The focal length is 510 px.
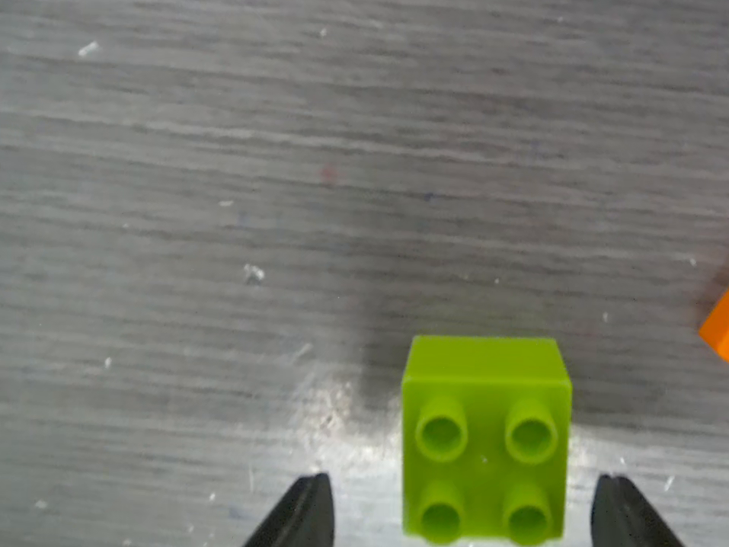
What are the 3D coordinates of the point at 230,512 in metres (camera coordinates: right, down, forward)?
(-0.029, 0.051, 0.138)

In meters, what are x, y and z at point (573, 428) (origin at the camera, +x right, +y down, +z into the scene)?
(0.047, 0.032, 0.112)

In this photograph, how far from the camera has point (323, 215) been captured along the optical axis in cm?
11.3

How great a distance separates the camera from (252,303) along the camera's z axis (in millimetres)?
122

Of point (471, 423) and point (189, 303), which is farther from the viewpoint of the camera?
point (189, 303)

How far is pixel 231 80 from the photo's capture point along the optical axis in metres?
0.109

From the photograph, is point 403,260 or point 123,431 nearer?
point 403,260

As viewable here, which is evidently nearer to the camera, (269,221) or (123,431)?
(269,221)

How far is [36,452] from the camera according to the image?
14.6 centimetres

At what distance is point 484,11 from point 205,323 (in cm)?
8.7

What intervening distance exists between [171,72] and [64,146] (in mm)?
28

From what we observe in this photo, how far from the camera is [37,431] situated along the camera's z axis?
14.4cm

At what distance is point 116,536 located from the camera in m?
0.147

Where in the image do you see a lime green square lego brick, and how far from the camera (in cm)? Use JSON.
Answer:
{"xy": [484, 437], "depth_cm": 9.4}

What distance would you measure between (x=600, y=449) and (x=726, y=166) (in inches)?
2.52

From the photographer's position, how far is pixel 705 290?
0.317 feet

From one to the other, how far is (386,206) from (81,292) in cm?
7.1

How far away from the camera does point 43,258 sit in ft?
0.430
